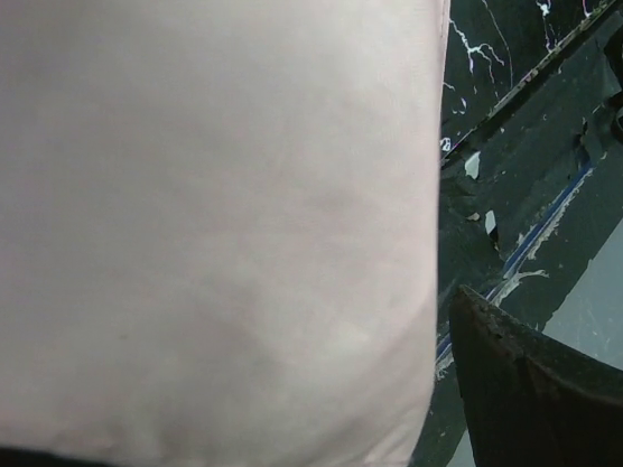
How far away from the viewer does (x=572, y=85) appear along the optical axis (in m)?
0.241

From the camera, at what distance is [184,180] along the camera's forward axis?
12.9 cm

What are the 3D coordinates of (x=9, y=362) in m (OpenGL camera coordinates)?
(-0.071, -0.030, -0.120)

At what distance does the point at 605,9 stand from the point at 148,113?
0.824 ft

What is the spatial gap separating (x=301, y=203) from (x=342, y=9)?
0.194 feet

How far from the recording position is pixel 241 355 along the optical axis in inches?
5.38

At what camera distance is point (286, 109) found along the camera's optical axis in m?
0.140

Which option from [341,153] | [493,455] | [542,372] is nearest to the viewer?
[542,372]

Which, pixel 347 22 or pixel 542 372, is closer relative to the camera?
pixel 542 372

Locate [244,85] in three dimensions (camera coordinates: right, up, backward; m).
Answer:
(-0.018, 0.040, -0.133)

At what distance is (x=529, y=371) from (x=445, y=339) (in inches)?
5.42

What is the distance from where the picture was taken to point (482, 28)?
197 mm

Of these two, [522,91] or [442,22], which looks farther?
[522,91]

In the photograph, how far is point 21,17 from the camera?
0.107 metres

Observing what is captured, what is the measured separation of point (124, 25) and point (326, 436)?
0.425 feet

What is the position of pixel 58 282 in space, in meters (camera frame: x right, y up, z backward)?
(-0.059, -0.012, -0.119)

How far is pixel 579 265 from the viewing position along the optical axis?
272 mm

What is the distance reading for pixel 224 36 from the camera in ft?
0.421

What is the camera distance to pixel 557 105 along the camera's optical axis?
23.7 centimetres

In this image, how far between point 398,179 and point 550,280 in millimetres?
145

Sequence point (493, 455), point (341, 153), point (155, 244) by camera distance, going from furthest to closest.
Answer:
point (341, 153) → point (155, 244) → point (493, 455)

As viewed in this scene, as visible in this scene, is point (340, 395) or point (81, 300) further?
point (340, 395)

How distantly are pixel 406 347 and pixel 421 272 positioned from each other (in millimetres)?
27
